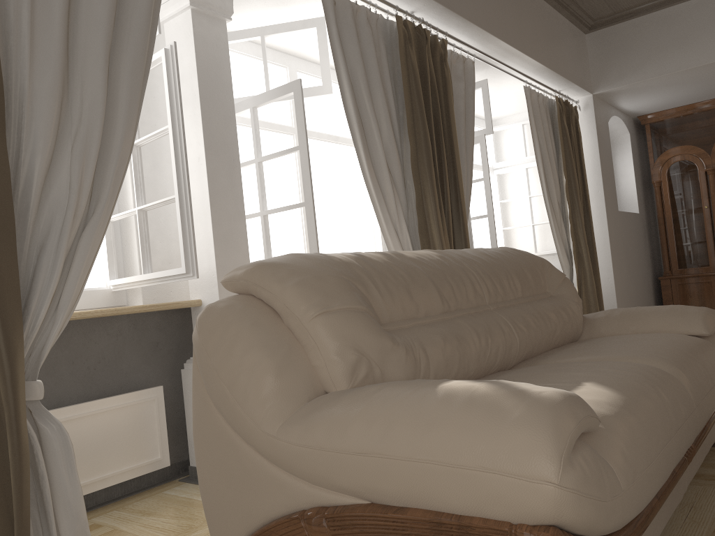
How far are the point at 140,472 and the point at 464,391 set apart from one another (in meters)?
1.88

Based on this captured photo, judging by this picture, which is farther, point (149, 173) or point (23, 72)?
point (149, 173)

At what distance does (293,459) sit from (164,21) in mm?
2260

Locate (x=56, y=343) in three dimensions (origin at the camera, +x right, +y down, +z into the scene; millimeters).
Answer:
(-1205, 304, 2481)

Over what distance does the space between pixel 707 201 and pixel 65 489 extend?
653cm

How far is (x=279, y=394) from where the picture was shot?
1.45 metres

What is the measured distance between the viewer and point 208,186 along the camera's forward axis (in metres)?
2.71

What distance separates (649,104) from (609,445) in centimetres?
587

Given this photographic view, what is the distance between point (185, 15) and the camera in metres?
2.75

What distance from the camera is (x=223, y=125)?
281 centimetres

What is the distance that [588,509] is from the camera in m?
1.04

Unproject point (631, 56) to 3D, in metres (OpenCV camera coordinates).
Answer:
(2.40, -1.85, 5.41)

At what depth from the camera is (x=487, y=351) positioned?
196 cm

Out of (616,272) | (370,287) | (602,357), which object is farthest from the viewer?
(616,272)

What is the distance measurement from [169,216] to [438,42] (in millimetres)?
1849

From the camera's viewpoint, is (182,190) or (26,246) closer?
(26,246)

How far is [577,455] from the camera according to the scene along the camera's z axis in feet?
3.56

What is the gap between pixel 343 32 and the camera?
3029 millimetres

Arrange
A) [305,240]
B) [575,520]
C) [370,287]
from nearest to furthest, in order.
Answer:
[575,520] < [370,287] < [305,240]

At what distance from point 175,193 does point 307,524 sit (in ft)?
4.77

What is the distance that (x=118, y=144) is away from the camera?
1.98m

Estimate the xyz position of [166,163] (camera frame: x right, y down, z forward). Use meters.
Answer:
(-0.92, -0.50, 2.98)

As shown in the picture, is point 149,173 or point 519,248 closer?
point 149,173
